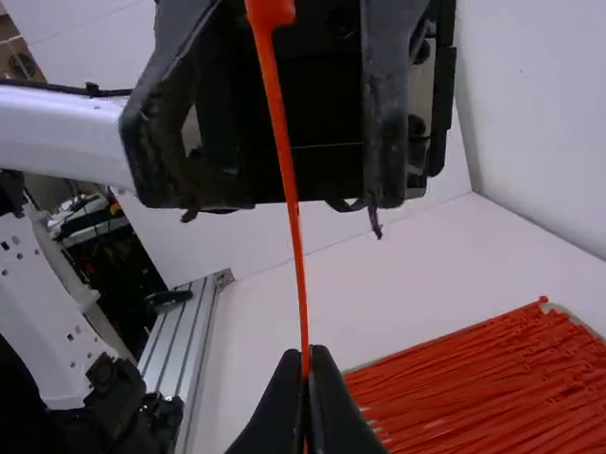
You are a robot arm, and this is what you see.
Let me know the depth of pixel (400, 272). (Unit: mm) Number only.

707

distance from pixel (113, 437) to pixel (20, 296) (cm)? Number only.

16.9

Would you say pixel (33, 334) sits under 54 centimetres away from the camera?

Yes.

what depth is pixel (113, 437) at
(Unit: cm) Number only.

37.0

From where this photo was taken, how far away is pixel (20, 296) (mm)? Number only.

317

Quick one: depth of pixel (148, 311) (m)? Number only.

0.814

